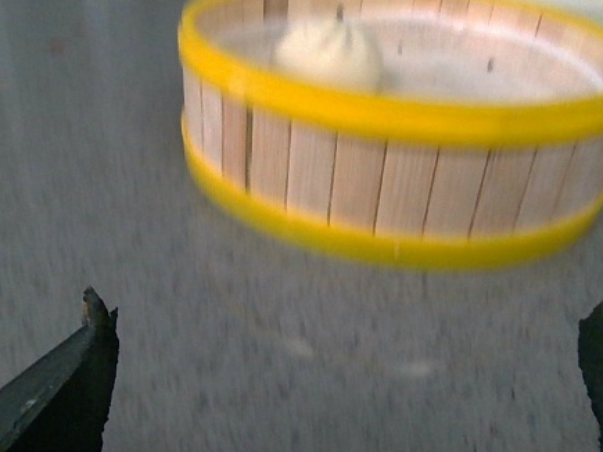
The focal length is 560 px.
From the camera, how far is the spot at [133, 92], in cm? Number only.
36
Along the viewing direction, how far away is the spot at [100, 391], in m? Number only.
0.09
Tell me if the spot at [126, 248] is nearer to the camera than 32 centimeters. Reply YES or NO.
YES
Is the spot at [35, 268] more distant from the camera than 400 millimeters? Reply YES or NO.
NO
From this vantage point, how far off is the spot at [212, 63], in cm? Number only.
22
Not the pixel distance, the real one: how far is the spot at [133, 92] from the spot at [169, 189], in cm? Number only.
13
